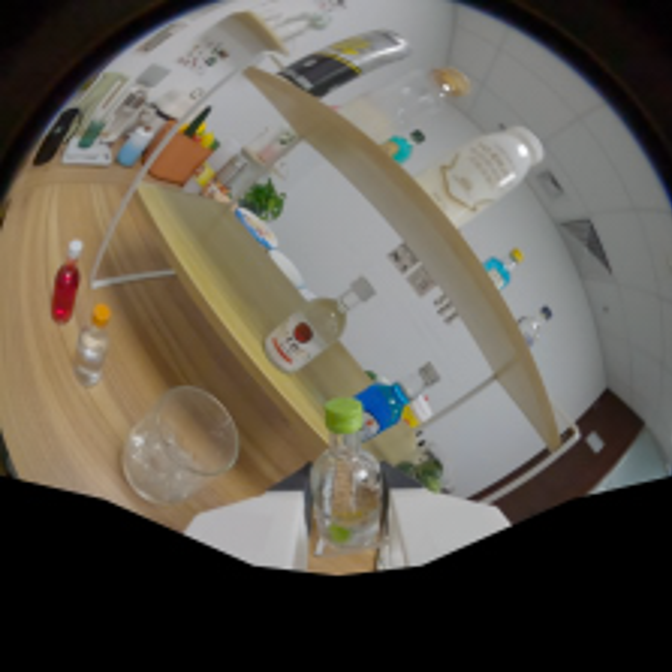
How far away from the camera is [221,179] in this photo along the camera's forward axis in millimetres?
565

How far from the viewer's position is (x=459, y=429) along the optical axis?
2107 millimetres

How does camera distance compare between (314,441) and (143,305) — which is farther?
(143,305)

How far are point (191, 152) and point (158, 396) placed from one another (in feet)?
2.148

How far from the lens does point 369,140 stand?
0.136 meters

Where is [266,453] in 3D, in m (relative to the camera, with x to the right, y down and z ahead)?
(-0.099, 0.167, 0.339)

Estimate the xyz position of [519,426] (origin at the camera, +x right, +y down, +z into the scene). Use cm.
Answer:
(179.5, 87.9, 199.3)

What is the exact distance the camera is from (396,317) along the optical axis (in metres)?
1.974

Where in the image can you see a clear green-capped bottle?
[345,486]

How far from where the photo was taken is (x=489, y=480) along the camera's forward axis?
219.3 centimetres

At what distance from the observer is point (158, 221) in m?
0.183

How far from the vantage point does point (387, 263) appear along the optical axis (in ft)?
6.189

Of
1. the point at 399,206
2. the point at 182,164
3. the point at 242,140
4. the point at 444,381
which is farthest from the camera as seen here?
the point at 444,381

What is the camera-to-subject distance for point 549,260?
1.601 meters

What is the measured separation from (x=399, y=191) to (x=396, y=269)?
71.88 inches

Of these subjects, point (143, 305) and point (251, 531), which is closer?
point (251, 531)

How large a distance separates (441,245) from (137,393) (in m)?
0.329

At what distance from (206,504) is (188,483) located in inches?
5.23
